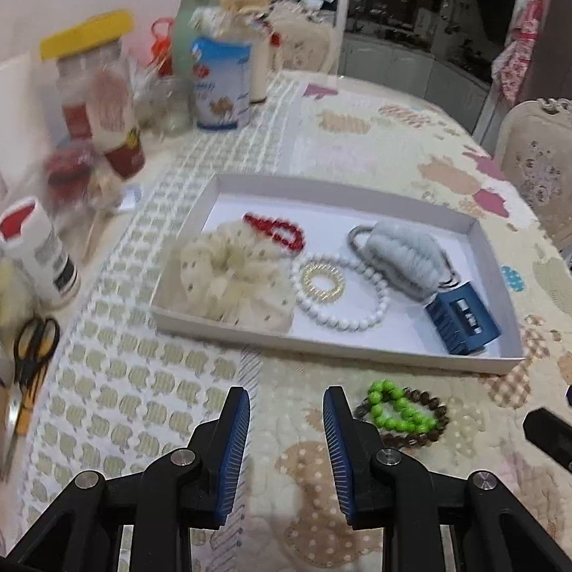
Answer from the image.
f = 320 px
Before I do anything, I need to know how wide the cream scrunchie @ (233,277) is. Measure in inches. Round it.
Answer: Just about 4 in.
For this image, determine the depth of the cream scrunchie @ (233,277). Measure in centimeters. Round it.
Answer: Estimated at 27 cm.
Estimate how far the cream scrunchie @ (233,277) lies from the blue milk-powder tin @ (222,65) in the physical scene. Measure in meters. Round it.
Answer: Just about 0.38 m.
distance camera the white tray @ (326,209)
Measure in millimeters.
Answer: About 372 mm.
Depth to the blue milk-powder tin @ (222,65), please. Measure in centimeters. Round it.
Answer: Around 39 cm.
